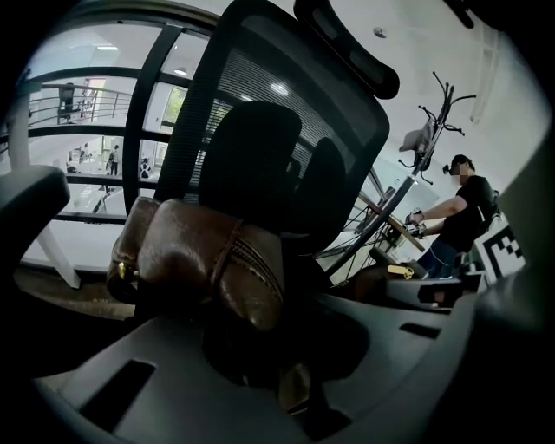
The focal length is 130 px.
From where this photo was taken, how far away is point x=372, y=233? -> ~0.634 m
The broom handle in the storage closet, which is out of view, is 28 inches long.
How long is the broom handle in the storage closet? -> 28 inches
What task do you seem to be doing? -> I seem to be reaching toward a brown leather bag, perhaps to pick it up.
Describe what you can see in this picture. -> A brown leather bag with a zipper sits in front of a black mesh office chair, with a person in a black shirt and a coat rack on the right and large windows on the left.
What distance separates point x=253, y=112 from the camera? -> ~0.165 m
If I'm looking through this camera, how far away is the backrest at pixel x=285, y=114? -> ~0.186 m
